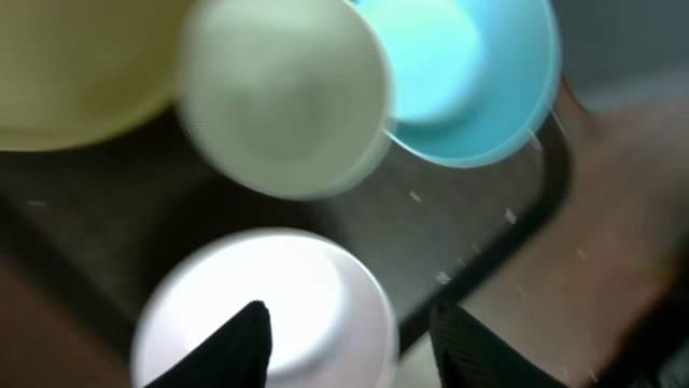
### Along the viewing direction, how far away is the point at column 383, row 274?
~0.225 meters

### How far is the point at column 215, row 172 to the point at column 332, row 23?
~0.108 meters

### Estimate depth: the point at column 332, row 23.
~0.130 meters

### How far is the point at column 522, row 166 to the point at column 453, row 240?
~0.072 meters

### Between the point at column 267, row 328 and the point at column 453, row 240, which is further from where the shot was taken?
The point at column 453, row 240

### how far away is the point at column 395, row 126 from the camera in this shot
~0.215 meters

